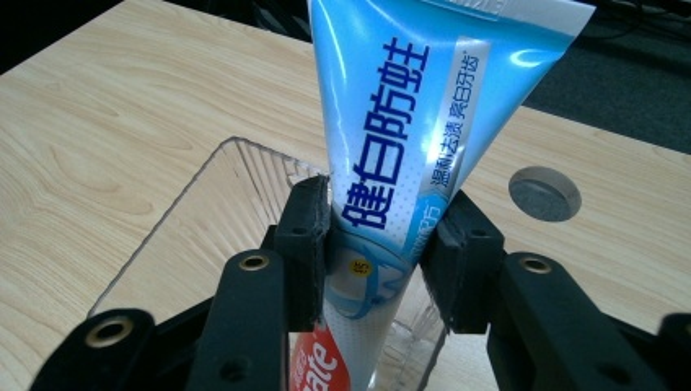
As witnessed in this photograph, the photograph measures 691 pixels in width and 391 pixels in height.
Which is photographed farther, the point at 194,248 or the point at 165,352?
the point at 194,248

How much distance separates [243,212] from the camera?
0.175m

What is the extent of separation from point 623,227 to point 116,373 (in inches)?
11.53

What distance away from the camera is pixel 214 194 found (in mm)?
153

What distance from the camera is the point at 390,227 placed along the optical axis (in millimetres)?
82

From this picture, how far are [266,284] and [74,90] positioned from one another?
0.424 m

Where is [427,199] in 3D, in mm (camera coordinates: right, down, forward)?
(19, 1, 80)

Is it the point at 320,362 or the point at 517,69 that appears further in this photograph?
the point at 320,362

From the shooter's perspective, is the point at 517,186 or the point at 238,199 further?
the point at 517,186

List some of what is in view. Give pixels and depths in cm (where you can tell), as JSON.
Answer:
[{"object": "blue toothpaste tube", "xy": [408, 105], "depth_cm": 7.4}, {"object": "clear plastic container", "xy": [204, 212]}, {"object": "red toothpaste tube", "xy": [315, 359]}]

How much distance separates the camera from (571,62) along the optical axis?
4.241ft

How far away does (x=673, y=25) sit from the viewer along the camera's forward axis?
4.528 feet

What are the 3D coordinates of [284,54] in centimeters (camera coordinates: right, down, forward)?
(-6.5, -15.0, 37.7)

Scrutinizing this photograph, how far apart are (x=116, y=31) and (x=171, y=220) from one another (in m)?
0.414

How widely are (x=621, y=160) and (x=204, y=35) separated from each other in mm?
432

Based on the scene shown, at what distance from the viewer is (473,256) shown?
0.073 meters

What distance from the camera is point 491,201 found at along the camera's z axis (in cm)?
25.9

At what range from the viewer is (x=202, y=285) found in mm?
167
